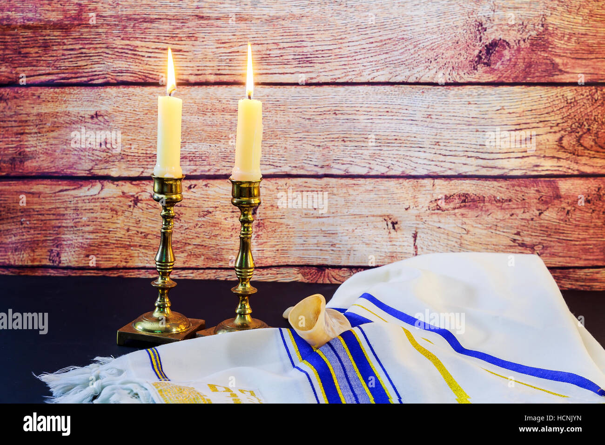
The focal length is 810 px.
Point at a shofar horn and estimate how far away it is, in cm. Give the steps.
Position in the image: (316, 321)
Opposite edges: (286, 309), (348, 330)
Span in pixels = √((348 − 286)² + (330 − 309)²) = 65 px
Actual span ≈ 5.5 cm
Depth = focal length × actual span ÷ span in pixels = 810 × 5.5 ÷ 65 = 68.5 cm
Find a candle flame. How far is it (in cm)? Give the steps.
Position in the image: (249, 74)
Opposite edges: (249, 42), (249, 98)
Span in pixels = 98 − 42 = 56 px
Actual span ≈ 4.8 cm
Depth = focal length × actual span ÷ span in pixels = 810 × 4.8 ÷ 56 = 69.4 cm
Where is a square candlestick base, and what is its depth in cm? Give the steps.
Position in the image: (157, 337)
Opposite edges: (117, 337), (203, 328)
Span in pixels = √((203 − 117)² + (337 − 328)²) = 86 px
Actual span ≈ 7.6 cm
Depth = focal length × actual span ÷ span in pixels = 810 × 7.6 ÷ 86 = 71.6 cm
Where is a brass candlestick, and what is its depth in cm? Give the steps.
Position in the image: (164, 265)
Opposite edges: (158, 342), (169, 178)
Span in pixels = √((169 − 158)² + (342 − 178)²) = 164 px
Actual span ≈ 14.5 cm
Depth = focal length × actual span ÷ span in pixels = 810 × 14.5 ÷ 164 = 71.6 cm
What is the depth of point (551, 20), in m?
0.899
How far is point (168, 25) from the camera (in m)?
0.921
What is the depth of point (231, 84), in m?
0.923
